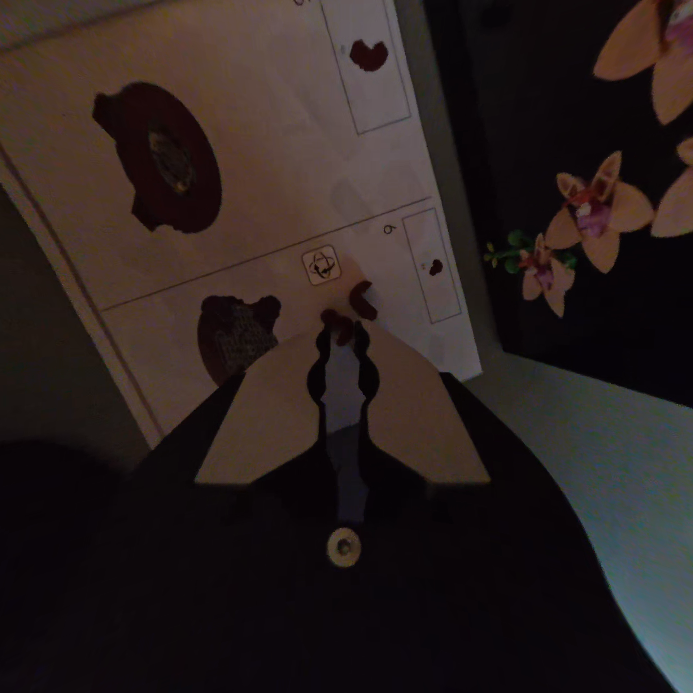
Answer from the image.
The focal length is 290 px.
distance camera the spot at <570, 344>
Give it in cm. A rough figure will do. It's 11 cm away.
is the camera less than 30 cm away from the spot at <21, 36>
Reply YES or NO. YES.
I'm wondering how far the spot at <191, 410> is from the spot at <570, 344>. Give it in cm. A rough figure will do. 17 cm or so.
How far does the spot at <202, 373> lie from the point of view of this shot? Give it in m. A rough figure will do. I'd estimate 0.14 m.
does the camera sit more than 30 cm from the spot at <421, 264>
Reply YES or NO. NO.
